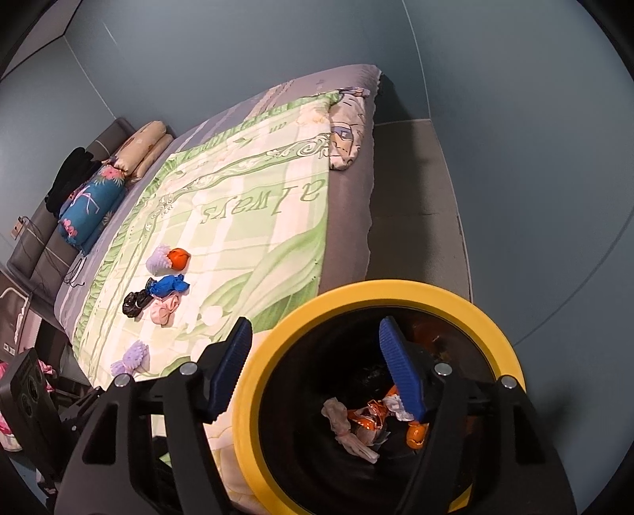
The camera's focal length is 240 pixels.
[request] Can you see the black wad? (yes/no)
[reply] yes
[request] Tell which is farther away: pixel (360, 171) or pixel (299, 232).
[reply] pixel (360, 171)
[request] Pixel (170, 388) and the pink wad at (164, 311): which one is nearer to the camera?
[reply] pixel (170, 388)
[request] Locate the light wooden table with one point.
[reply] not found
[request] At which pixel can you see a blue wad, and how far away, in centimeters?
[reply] (169, 285), 43 cm
